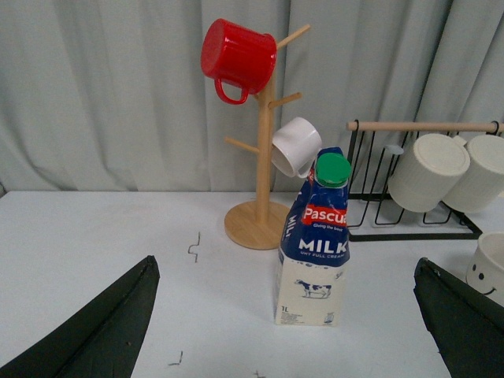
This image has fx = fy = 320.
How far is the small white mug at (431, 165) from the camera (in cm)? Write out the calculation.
Real size ≈ 12.6 cm
Endpoints: (398, 204), (457, 136)
Size in the image = √((457 − 398)² + (204 − 136)²) = 90 px
Distance from the camera = focal length × real size ÷ size in the image = 320 × 12.6 ÷ 90 = 44.8 cm
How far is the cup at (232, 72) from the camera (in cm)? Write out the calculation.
Real size ≈ 8.4 cm
Endpoints: (223, 100), (247, 29)
Size in the image = √((247 − 223)² + (100 − 29)²) = 75 px
Distance from the camera = focal length × real size ÷ size in the image = 320 × 8.4 ÷ 75 = 35.8 cm
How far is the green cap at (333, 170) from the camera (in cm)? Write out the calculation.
Real size ≈ 3.0 cm
Endpoints: (315, 170), (350, 170)
Size in the image = 350 − 315 = 35 px
Distance from the camera = focal length × real size ÷ size in the image = 320 × 3.0 ÷ 35 = 27.4 cm
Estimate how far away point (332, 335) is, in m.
0.364
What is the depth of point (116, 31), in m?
0.432
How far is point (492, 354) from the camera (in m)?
0.072
